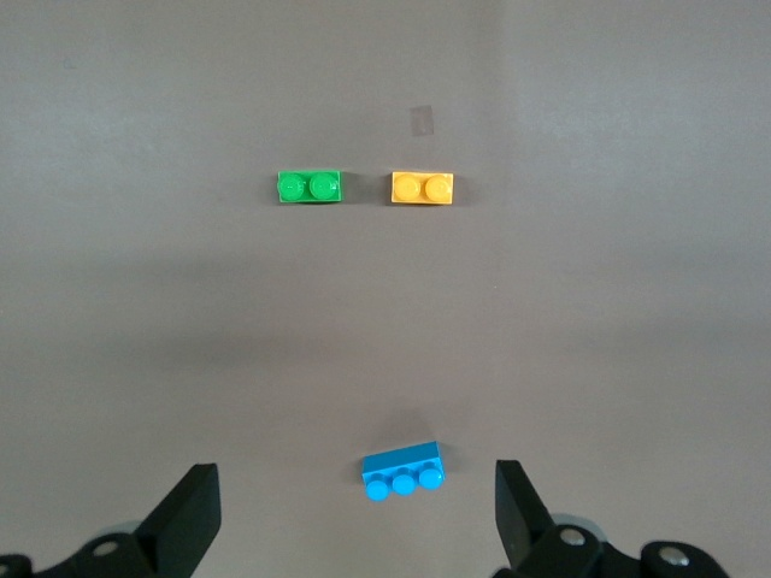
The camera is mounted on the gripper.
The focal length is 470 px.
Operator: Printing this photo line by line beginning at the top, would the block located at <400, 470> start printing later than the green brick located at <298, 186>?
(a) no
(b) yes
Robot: b
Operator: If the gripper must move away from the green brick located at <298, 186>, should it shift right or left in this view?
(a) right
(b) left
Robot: a
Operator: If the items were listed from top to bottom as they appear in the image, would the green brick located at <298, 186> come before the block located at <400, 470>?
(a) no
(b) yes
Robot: b
